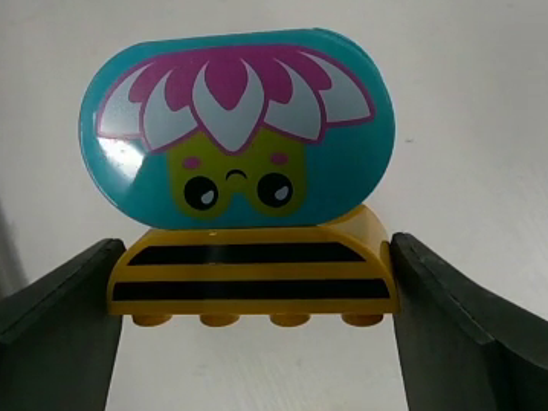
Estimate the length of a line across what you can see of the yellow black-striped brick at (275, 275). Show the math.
Actual size ≈ 6.0 cm
Edge pixels: (108, 295), (390, 262)
Size in pixels = √((390 - 108)² + (295 - 262)²) = 284 px
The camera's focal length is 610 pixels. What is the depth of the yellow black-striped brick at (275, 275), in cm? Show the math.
Distance = focal length × actual size / size in pixels = 610 × 6.0 / 284 = 12.9 cm
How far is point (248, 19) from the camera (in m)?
0.40
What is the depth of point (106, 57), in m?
0.43
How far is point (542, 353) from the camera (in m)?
0.08
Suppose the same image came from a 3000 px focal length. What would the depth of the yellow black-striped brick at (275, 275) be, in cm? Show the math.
Distance = focal length × actual size / size in pixels = 3000 × 6.0 / 284 = 63.4 cm
